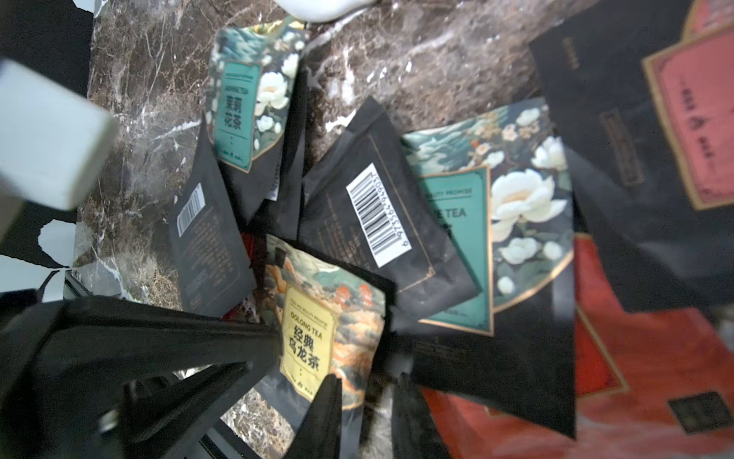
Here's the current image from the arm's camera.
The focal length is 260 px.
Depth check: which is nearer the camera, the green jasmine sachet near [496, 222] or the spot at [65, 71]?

green jasmine sachet near [496, 222]

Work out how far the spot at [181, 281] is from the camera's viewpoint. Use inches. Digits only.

6.6

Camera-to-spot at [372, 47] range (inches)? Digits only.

4.6

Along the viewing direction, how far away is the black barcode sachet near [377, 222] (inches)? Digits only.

3.9

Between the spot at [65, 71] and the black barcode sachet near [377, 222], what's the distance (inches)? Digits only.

22.2

